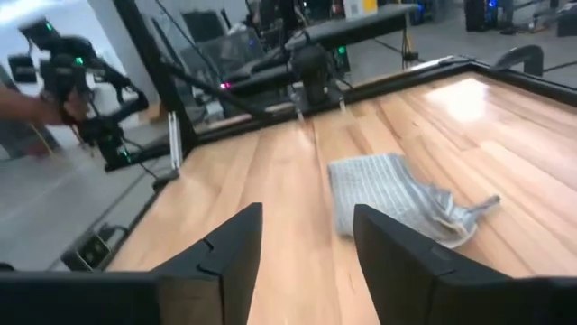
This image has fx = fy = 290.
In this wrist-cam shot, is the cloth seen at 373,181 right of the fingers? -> Yes
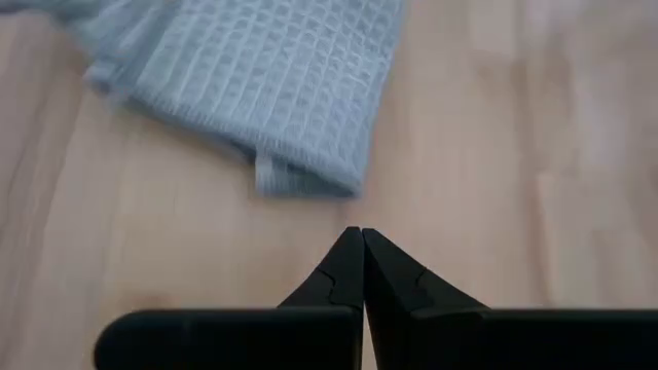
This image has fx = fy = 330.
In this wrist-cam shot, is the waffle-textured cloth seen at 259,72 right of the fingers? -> No
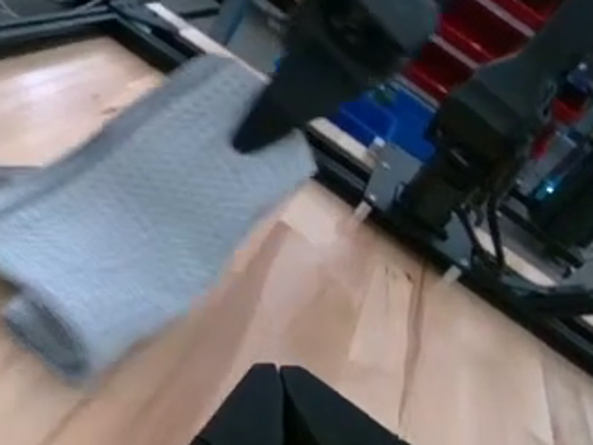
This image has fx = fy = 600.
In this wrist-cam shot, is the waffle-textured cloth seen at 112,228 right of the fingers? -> No
